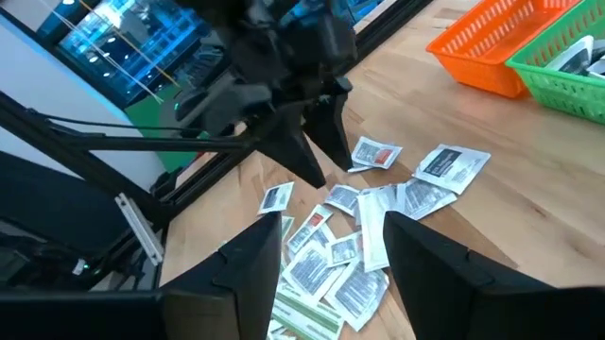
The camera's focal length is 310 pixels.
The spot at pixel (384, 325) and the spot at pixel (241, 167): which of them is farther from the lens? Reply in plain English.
The farther one is the spot at pixel (241, 167).
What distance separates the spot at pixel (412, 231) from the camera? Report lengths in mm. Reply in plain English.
The camera is 86 millimetres from the spot at pixel (412, 231).
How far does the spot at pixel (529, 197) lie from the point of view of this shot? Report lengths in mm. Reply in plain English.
236 millimetres.
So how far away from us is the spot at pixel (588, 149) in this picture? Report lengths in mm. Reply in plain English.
About 233 millimetres from the camera.
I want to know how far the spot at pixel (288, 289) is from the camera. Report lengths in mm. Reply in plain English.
The depth is 317 millimetres.
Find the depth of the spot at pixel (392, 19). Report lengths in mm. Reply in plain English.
It's roughly 574 millimetres from the lens.
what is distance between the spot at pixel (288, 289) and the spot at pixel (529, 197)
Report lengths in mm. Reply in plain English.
Around 232 millimetres.
